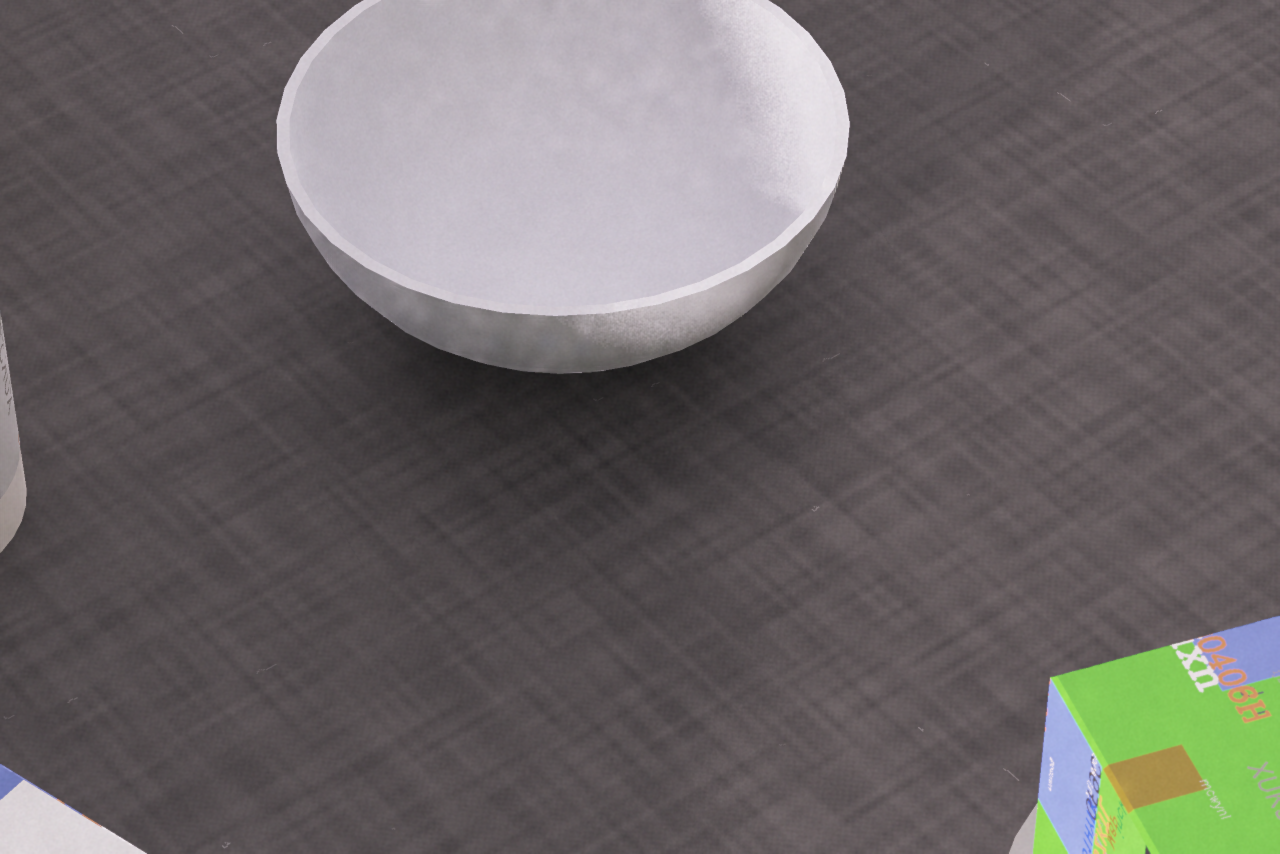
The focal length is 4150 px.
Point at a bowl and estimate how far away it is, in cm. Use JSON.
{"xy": [563, 169], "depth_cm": 103.6}
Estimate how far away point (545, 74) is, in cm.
104.0
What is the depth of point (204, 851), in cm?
88.4
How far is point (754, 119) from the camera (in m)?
1.02
